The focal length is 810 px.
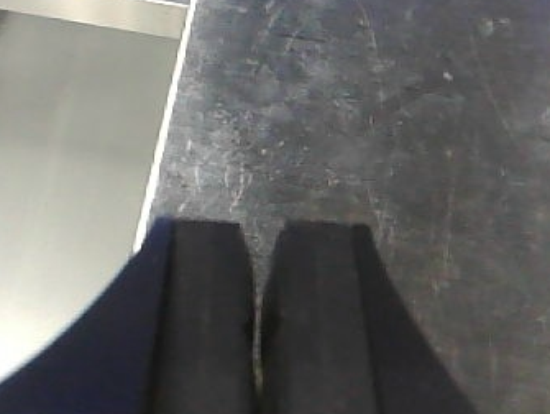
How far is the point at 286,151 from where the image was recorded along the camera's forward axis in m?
0.249

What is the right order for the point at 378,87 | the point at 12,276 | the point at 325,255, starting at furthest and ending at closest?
the point at 12,276 → the point at 378,87 → the point at 325,255

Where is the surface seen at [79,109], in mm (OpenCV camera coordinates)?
(-290, -144, 1193)

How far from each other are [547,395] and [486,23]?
120mm

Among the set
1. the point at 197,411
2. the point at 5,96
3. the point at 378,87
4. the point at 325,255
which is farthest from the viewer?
the point at 5,96

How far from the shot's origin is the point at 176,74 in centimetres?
25.8

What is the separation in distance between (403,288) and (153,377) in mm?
162

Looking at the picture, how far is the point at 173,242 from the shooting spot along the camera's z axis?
0.109 metres

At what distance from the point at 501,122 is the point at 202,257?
17.7 centimetres

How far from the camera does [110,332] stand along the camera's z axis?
0.090 metres

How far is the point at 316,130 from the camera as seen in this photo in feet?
0.829

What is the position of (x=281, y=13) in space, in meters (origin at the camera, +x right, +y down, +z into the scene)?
(0.002, -0.065, 0.269)

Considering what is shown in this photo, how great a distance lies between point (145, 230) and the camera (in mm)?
240

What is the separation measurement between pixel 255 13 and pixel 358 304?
18.6cm

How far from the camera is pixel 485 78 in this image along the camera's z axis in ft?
0.872

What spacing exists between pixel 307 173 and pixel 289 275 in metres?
0.145

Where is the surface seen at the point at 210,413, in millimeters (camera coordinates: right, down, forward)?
(-6, 20, 84)

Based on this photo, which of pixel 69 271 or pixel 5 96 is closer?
pixel 69 271

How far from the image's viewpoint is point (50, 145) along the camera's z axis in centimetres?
116.6

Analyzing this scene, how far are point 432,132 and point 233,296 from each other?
168 mm

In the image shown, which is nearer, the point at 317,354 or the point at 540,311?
the point at 317,354

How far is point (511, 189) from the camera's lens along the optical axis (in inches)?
9.87

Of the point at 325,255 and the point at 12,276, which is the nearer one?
the point at 325,255
